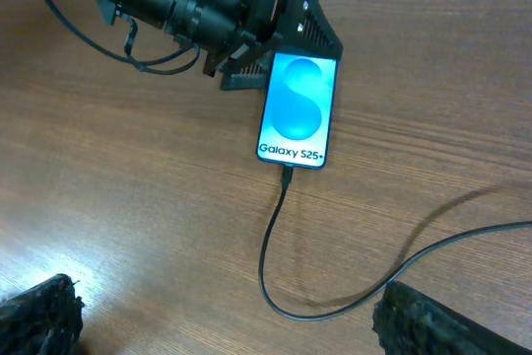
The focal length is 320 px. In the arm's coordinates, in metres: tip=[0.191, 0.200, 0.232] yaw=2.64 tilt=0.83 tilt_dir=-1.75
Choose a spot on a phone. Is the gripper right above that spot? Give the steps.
Phone: pixel (294, 137)
Where the gripper would land: (312, 293)
Error right in the image ≈ -0.006 m
Error up in the image ≈ 0.163 m
Image right, in the arm's axes = (cos(yaw), sin(yaw)) = (cos(2.64), sin(2.64)) = (-0.877, 0.481)
Image up, in the arm's axes = (-sin(yaw), cos(yaw)) = (-0.481, -0.877)
Move = error right · image right + error up · image up = -0.006 · (-0.877, 0.481) + 0.163 · (-0.481, -0.877) = (-0.073, -0.146) m
Target = tip + move = (0.191, 0.200) + (-0.073, -0.146) = (0.118, 0.054) m
Distance to move = √((-0.073)² + (-0.146)²) = 0.163 m
Lined up (within 0.02 m)? 0.163 ≥ 0.02, so no
